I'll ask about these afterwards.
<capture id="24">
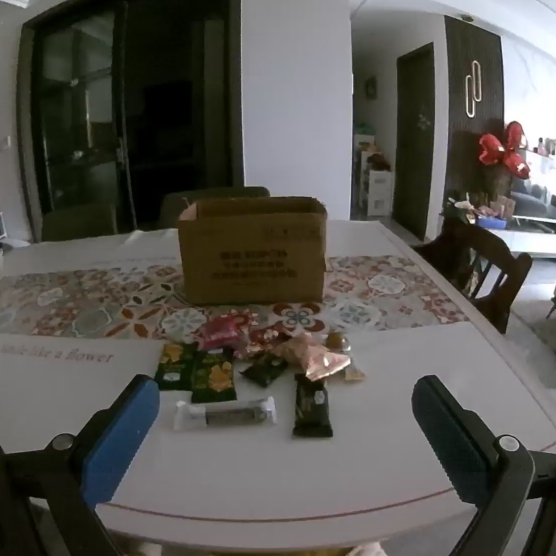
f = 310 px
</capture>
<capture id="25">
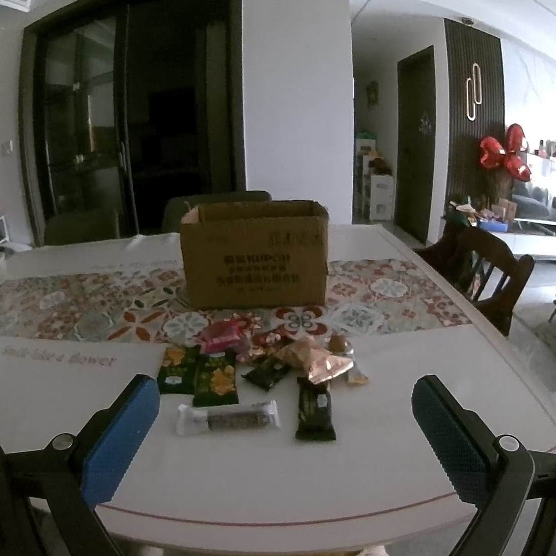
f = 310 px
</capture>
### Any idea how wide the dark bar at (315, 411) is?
3.5 cm

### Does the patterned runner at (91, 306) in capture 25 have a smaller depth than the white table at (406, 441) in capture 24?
nope

